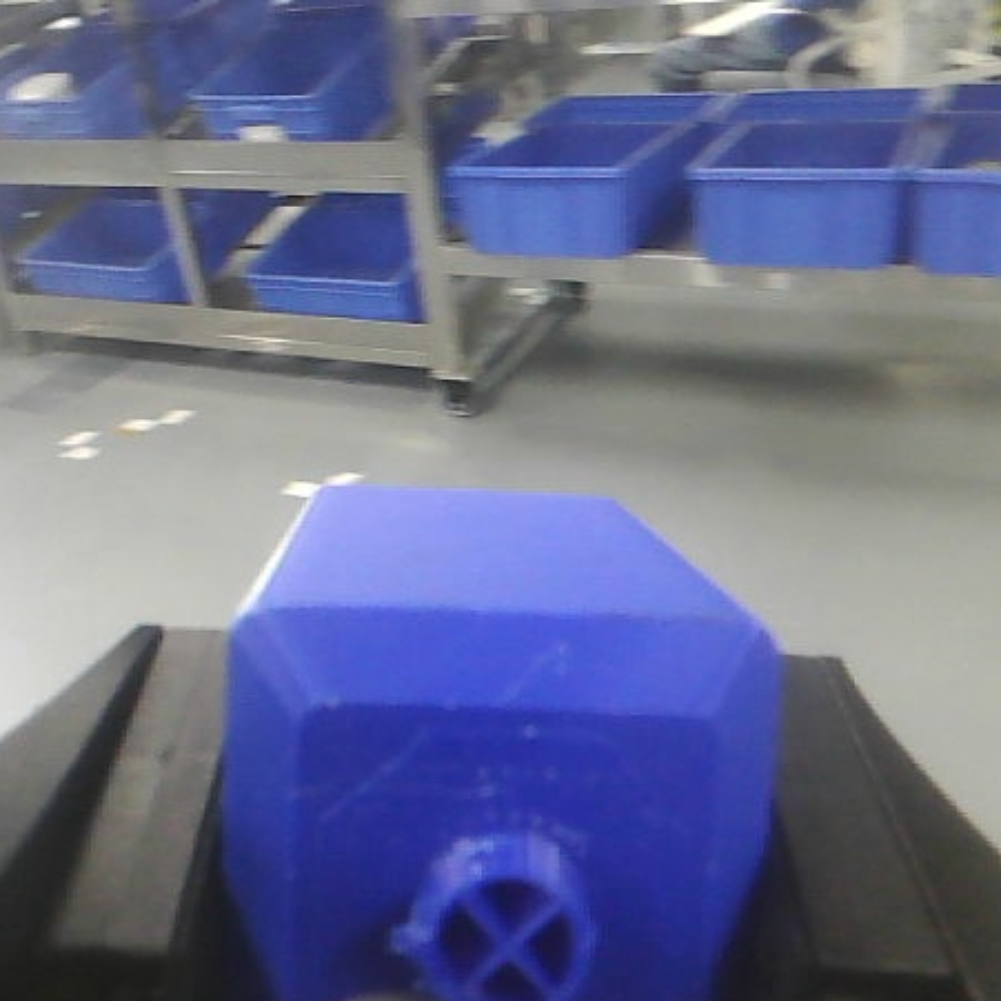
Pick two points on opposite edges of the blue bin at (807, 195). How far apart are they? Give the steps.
Physical span ≈ 34.3 cm
Endpoints: (693, 195), (904, 195)
Span in the image = 904 - 693 = 211 px
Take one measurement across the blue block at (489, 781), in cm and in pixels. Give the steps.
Physical span ≈ 4.4 cm
Endpoints: (224, 769), (769, 795)
Span in the image = √((769 - 224)² + (795 - 769)²) = 546 px
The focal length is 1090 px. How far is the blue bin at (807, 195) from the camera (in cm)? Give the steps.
Distance = focal length × physical span / span in the image = 1090 × 34.3 / 211 = 177.2 cm
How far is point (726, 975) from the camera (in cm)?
8.7
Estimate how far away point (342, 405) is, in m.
2.517
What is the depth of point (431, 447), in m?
2.302
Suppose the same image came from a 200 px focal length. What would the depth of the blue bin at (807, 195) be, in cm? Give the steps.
Distance = focal length × physical span / span in the image = 200 × 34.3 / 211 = 32.5 cm
